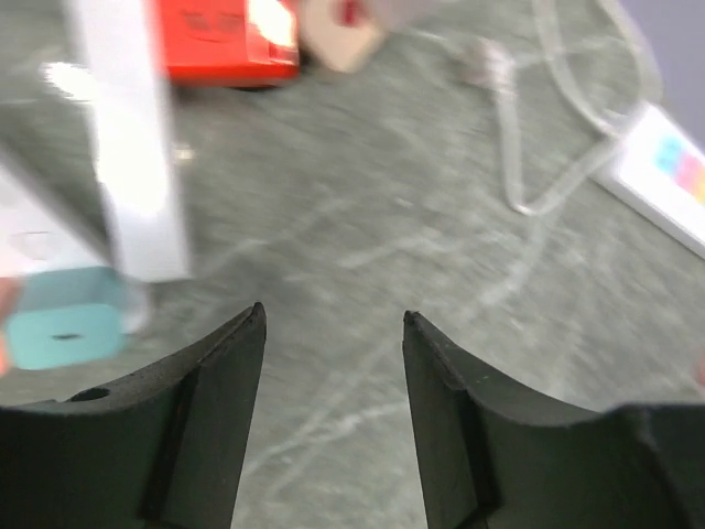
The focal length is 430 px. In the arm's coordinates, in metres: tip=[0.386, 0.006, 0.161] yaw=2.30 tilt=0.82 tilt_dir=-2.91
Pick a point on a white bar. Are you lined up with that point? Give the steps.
White bar: pixel (114, 32)
Going straight down, the gripper lands at: (238, 256)
Error right in the image ≈ -0.061 m
Error up in the image ≈ 0.108 m
Image right, in the arm's axes = (cos(yaw), sin(yaw)) = (cos(2.30), sin(2.30)) = (-0.666, 0.746)
Image up, in the arm's axes = (-sin(yaw), cos(yaw)) = (-0.746, -0.666)
Move = error right · image right + error up · image up = -0.061 · (-0.666, 0.746) + 0.108 · (-0.746, -0.666) = (-0.040, -0.117) m
New position = tip + move = (0.386, 0.006) + (-0.040, -0.117) = (0.346, -0.111) m
Length of the move = √((-0.040)² + (-0.117)²) = 0.124 m
Lined up (within 0.02 m)? 0.124 ≥ 0.02, so no
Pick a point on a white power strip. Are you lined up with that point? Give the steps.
White power strip: pixel (657, 173)
Going straight down, the gripper lands at: (238, 256)
Error right in the image ≈ 0.394 m
Error up in the image ≈ 0.061 m
Image right, in the arm's axes = (cos(yaw), sin(yaw)) = (cos(2.30), sin(2.30)) = (-0.666, 0.746)
Image up, in the arm's axes = (-sin(yaw), cos(yaw)) = (-0.746, -0.666)
Move = error right · image right + error up · image up = 0.394 · (-0.666, 0.746) + 0.061 · (-0.746, -0.666) = (-0.308, 0.253) m
New position = tip + move = (0.386, 0.006) + (-0.308, 0.253) = (0.078, 0.259) m
Length of the move = √((-0.308)² + 0.253²) = 0.399 m
Lined up (within 0.02 m)? 0.399 ≥ 0.02, so no
